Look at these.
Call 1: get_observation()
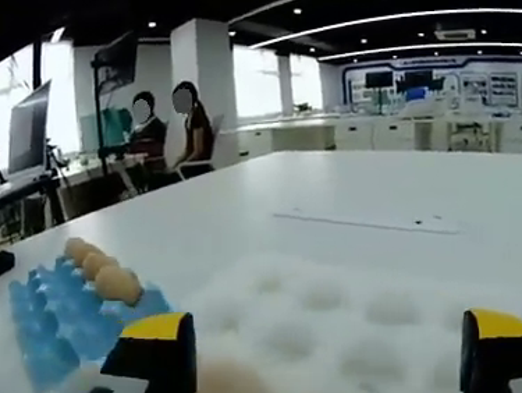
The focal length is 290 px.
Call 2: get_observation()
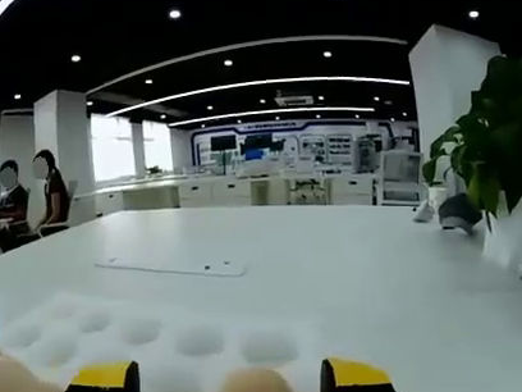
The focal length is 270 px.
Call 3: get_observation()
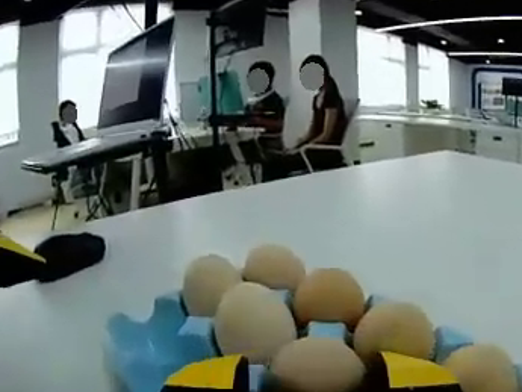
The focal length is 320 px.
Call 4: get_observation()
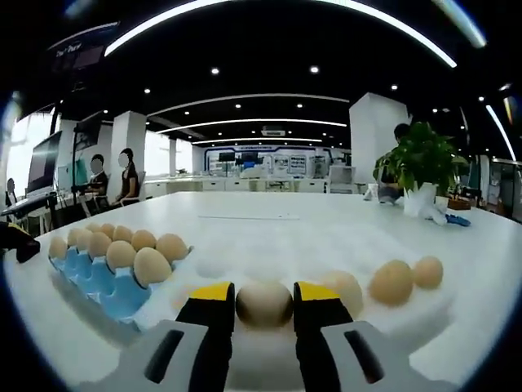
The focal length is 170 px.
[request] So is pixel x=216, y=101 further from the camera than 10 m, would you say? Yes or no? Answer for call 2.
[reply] No.
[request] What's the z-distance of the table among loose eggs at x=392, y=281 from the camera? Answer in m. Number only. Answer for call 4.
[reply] 0.10
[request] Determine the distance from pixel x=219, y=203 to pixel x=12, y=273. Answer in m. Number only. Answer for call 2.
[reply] 2.30
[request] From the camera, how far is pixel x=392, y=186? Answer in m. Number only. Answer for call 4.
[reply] 0.67
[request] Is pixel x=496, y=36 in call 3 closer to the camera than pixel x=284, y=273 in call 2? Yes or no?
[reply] No.
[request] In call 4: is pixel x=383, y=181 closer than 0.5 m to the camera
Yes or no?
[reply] No.
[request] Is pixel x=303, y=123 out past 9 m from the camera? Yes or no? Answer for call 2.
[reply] No.
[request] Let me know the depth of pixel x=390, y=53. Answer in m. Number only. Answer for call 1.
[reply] 5.18
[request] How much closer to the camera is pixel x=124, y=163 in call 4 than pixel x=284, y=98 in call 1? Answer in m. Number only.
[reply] 4.09
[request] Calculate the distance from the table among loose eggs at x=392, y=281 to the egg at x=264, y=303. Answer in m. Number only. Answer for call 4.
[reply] 0.10
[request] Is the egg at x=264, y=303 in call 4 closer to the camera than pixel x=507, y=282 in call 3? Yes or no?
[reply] Yes.
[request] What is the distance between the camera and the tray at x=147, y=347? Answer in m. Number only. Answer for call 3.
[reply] 0.16
